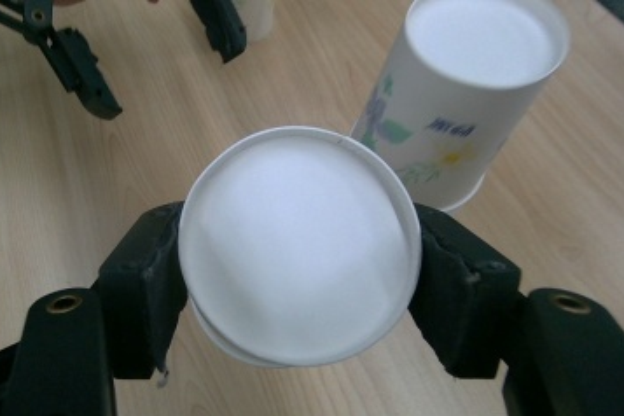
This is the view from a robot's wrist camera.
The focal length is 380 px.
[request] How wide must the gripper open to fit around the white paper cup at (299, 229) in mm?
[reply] 53 mm
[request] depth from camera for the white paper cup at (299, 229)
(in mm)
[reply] 87 mm
